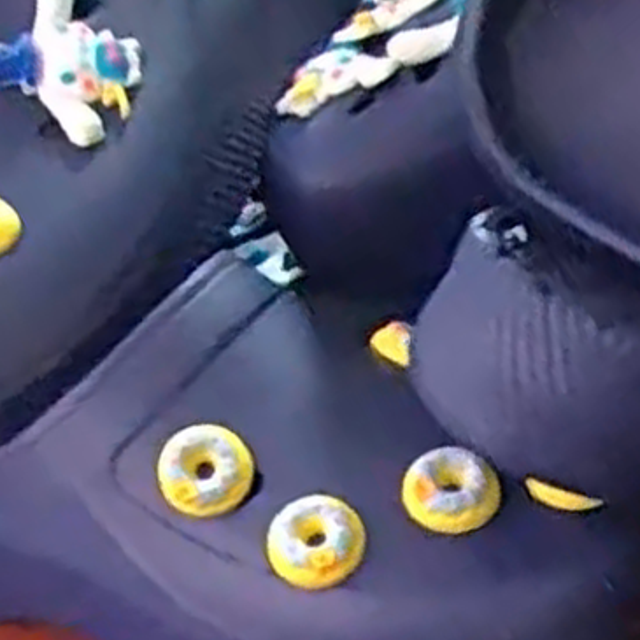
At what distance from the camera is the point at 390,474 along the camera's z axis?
13.14 inches

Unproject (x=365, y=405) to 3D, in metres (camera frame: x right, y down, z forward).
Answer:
(0.013, 0.024, 0.350)

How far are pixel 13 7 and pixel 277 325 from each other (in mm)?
128

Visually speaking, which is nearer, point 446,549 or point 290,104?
point 446,549

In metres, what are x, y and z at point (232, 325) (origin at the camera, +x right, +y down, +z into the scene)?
(-0.024, 0.002, 0.352)

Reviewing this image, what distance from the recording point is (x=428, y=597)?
0.323 m

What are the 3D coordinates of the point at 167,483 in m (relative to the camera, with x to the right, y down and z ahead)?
(-0.040, 0.042, 0.326)

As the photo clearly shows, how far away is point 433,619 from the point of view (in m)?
0.321

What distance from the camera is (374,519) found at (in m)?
0.328

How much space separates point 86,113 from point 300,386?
0.348ft

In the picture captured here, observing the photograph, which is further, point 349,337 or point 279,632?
point 349,337

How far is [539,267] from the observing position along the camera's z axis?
316mm

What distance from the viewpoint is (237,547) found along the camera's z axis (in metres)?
0.327

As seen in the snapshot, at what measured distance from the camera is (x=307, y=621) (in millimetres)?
323

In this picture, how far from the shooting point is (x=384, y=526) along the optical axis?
0.328 m

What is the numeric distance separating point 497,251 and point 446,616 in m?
0.093

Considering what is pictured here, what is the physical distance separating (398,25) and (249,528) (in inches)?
7.45

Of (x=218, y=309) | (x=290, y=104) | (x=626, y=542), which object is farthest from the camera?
(x=290, y=104)

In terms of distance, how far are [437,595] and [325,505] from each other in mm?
37

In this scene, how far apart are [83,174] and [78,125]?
1.5 cm

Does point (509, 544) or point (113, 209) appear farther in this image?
point (113, 209)

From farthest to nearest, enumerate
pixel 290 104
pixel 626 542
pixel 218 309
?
pixel 290 104
pixel 218 309
pixel 626 542

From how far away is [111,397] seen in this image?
34.2 centimetres
